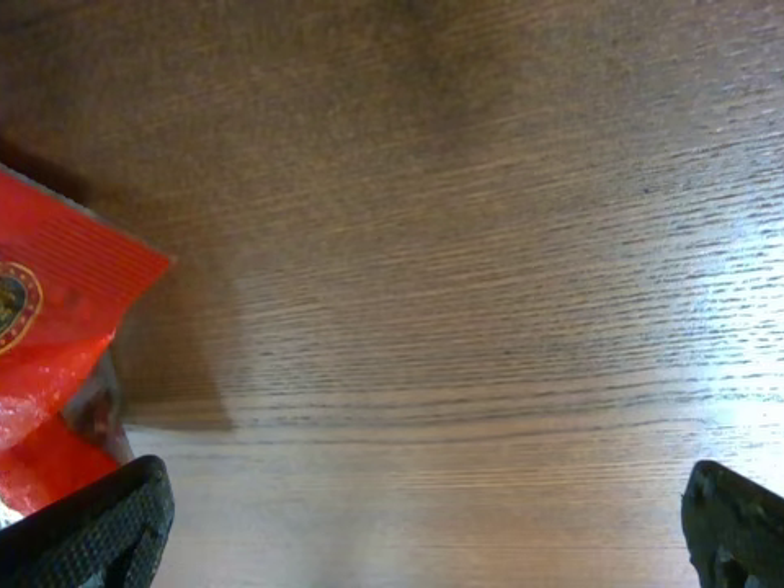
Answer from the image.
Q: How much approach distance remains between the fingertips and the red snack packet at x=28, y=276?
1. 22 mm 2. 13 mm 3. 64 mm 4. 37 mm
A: 3
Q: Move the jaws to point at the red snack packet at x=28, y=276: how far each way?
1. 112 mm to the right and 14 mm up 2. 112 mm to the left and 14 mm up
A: 2
